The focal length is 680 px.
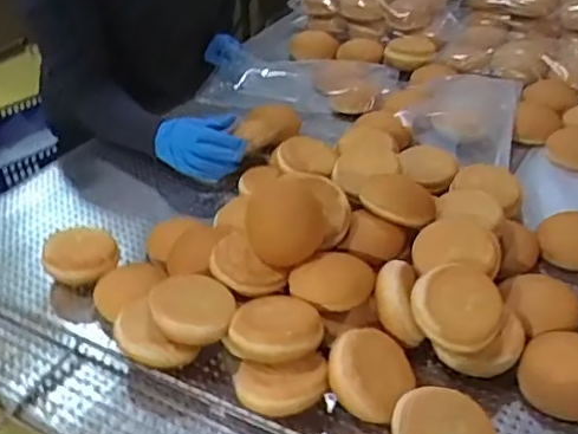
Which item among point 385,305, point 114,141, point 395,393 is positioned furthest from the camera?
point 114,141

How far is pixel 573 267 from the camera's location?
2.871 ft

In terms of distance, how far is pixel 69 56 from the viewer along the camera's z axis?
1149 millimetres

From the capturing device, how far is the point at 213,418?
70.6cm

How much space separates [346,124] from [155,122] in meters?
0.335

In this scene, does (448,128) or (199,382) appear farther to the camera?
(448,128)

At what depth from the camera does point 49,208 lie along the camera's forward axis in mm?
1058

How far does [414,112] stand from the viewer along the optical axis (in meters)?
1.112

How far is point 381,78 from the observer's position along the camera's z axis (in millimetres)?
1293

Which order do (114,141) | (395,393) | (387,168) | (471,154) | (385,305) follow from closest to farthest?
(395,393) < (385,305) < (387,168) < (471,154) < (114,141)

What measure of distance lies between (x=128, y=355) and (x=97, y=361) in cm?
5.0

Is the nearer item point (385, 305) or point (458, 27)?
point (385, 305)

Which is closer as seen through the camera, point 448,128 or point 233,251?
point 233,251

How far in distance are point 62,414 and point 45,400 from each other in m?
0.032

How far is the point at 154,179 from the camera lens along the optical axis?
1103 mm

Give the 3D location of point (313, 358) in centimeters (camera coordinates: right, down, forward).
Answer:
(2.6, 15.0, 72.2)

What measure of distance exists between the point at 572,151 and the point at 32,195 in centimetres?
83.5

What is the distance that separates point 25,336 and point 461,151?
0.699 meters

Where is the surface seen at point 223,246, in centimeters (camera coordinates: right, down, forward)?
(-7.6, 3.5, 79.9)

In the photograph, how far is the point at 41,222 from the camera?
103.6cm

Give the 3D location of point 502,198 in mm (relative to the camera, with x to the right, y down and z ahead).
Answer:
(293, -26, 946)

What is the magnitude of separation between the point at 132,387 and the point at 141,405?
0.028 metres

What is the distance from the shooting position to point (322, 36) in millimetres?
1377
